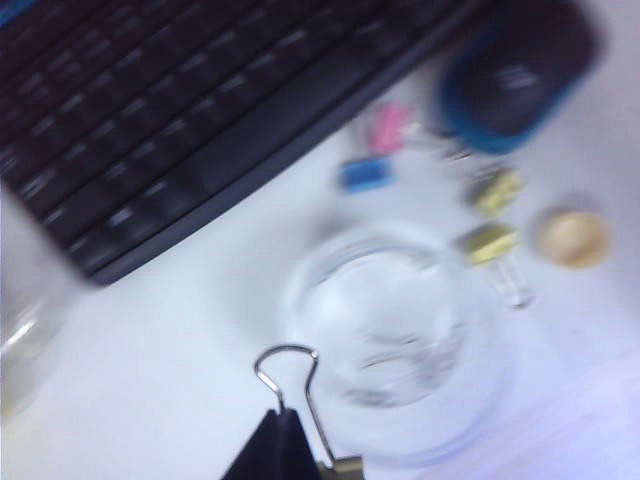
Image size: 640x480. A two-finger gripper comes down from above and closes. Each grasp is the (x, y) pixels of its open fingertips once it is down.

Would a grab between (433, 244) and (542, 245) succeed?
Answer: No

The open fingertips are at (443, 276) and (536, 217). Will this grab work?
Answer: Yes

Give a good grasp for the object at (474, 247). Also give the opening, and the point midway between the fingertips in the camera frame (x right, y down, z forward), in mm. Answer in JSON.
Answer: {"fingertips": [[448, 265], [528, 223]], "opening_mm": 50, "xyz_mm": [89, 2, 254]}

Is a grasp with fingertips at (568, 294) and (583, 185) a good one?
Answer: Yes

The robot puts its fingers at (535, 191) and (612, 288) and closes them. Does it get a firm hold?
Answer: No

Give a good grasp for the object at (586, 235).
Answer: [[565, 287], [578, 191]]

